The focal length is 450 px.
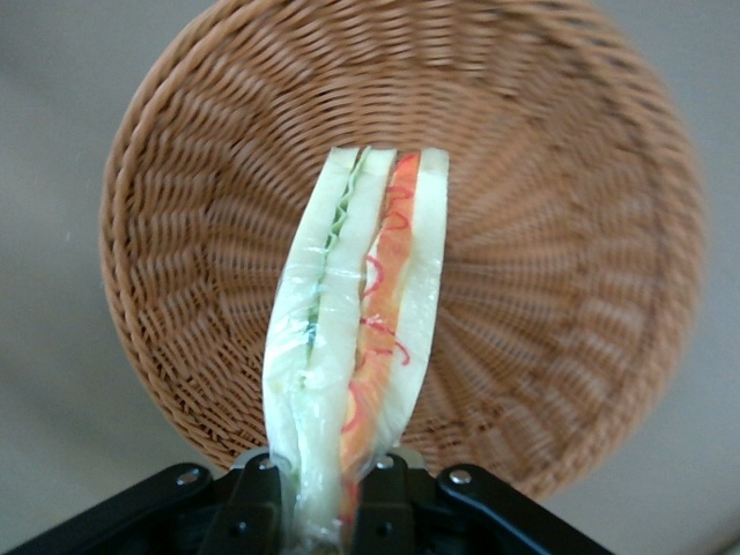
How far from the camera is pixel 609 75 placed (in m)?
0.184

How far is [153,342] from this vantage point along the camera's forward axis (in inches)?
9.82

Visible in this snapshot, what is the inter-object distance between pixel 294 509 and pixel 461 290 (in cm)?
17.5

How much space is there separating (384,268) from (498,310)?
0.444ft

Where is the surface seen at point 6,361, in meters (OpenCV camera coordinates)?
(-0.263, 0.056, 0.320)

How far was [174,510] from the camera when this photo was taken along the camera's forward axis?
0.331 ft

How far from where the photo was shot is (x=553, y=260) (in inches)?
9.87

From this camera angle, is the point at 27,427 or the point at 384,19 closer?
the point at 384,19

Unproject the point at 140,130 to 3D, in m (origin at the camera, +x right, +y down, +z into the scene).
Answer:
(-0.110, -0.072, 0.210)

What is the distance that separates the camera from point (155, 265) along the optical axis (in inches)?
9.79

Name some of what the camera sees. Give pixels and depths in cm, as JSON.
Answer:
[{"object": "sandwich", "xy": [360, 347], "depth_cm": 13.2}]

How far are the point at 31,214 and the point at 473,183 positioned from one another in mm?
278

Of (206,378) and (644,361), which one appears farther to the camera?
(206,378)

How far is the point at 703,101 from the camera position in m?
0.233

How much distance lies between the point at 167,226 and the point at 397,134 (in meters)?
0.136

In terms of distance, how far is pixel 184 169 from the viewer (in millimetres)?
240

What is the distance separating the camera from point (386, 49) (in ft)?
0.731

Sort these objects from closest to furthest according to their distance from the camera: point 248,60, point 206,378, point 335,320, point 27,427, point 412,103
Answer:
1. point 335,320
2. point 248,60
3. point 412,103
4. point 206,378
5. point 27,427
